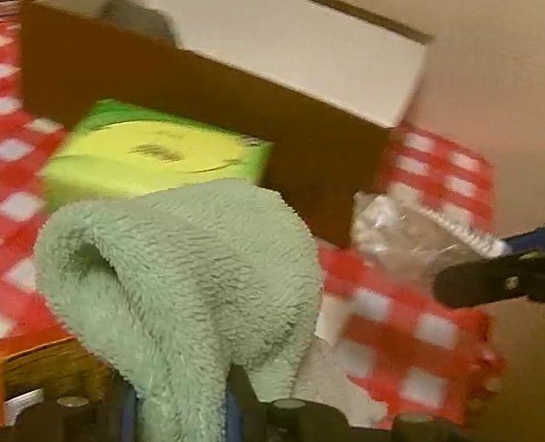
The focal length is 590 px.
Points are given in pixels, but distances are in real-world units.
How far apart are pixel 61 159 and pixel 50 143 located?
15.7 cm

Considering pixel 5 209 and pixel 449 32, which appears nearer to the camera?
pixel 5 209

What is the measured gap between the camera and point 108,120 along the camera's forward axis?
395 mm

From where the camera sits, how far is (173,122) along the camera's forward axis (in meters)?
0.41

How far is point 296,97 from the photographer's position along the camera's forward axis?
0.41 metres

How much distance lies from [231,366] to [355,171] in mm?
311

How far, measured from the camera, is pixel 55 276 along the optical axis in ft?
0.45

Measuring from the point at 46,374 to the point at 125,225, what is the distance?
0.22m

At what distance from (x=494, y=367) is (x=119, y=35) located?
64.9 centimetres

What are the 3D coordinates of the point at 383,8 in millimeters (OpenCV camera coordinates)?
(130, -237, 621)

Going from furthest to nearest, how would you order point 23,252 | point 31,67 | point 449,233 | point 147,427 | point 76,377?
point 31,67 → point 23,252 → point 76,377 → point 449,233 → point 147,427

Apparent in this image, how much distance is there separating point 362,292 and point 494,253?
20.8 cm

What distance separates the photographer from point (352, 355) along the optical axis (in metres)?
0.39

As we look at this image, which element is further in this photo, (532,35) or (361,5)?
(361,5)

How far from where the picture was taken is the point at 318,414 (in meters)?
0.10

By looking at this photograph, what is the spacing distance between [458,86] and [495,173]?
0.11 m

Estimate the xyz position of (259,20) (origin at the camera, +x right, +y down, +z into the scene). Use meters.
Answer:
(-0.011, -0.230, 0.644)

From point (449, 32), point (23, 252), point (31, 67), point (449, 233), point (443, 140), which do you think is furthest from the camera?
point (443, 140)

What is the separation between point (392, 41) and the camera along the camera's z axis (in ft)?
1.97

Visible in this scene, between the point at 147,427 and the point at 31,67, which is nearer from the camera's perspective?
the point at 147,427

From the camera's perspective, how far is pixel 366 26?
23.74 inches

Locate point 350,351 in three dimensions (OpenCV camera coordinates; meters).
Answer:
(0.055, 0.089, 0.396)

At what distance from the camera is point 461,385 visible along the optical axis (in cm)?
39.3
